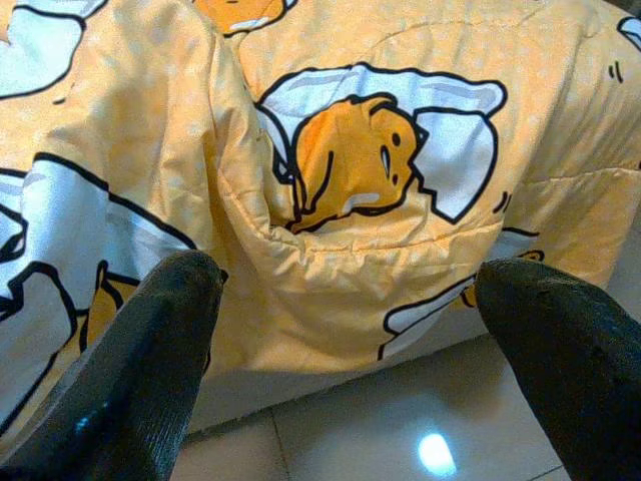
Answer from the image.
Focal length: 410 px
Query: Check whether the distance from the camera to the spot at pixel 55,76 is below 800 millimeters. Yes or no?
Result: yes
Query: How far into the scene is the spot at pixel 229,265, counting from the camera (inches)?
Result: 15.5 inches
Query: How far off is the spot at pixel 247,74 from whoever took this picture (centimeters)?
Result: 39.7 centimeters
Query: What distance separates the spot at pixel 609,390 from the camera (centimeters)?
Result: 6.3 centimeters
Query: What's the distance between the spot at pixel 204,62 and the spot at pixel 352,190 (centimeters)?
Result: 17.5 centimeters
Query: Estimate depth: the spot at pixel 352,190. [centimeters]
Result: 40.0 centimeters
